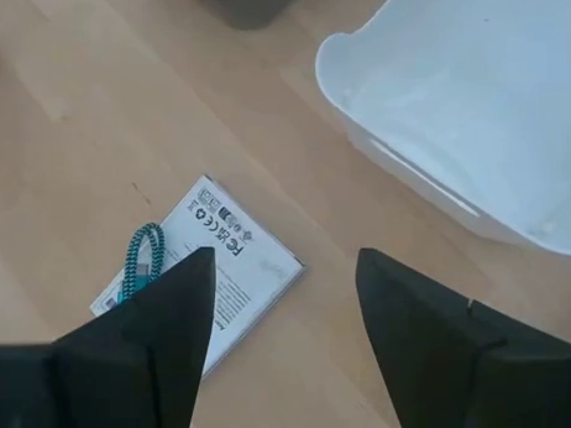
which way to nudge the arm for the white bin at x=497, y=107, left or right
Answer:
right
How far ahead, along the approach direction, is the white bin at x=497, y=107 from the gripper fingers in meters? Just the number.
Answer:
0.133
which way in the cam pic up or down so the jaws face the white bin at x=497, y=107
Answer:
up
